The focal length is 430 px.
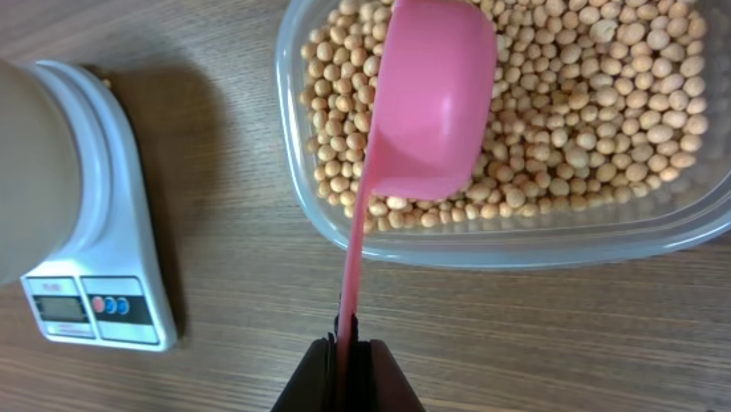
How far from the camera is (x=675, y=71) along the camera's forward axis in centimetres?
15.3

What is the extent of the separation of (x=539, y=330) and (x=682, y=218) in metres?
0.106

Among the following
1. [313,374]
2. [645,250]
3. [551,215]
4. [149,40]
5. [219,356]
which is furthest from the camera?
[219,356]

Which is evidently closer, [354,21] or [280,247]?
[354,21]

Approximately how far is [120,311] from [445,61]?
303 millimetres

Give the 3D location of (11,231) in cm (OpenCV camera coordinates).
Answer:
(-19.1, 1.4, 22.3)

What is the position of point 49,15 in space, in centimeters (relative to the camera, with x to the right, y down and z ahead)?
(-24.3, -14.6, 31.7)

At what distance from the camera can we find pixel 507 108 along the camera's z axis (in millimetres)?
176

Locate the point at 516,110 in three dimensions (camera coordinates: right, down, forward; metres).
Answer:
(0.061, -0.038, 0.175)

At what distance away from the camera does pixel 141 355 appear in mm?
338

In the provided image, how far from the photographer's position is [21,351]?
0.407 meters

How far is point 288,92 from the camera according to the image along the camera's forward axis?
170mm

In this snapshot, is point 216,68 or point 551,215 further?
point 216,68

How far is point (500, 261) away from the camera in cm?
14.9

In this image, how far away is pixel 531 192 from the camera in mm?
169

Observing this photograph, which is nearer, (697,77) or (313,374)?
(313,374)

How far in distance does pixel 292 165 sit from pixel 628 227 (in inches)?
4.71

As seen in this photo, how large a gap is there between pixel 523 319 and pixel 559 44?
0.131 meters

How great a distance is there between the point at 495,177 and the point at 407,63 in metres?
0.067

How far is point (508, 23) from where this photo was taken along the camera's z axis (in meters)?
0.173

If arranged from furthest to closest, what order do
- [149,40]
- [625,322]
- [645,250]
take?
1. [149,40]
2. [625,322]
3. [645,250]

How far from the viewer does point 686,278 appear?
19.2cm

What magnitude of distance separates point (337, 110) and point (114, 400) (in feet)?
1.141
